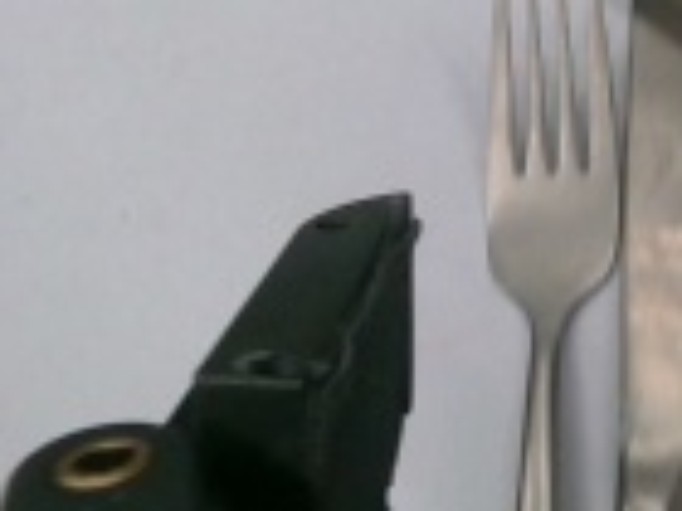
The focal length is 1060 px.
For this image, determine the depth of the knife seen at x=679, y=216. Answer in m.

0.176 m

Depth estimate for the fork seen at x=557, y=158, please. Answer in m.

0.189 m

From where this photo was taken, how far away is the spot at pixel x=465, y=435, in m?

0.171 m

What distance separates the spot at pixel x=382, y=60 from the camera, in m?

0.214 m

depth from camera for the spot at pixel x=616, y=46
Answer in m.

0.198 m

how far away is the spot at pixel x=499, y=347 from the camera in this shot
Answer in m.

0.177 m

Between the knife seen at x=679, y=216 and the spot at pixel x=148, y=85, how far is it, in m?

0.114 m

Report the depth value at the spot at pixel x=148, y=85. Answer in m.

0.228 m

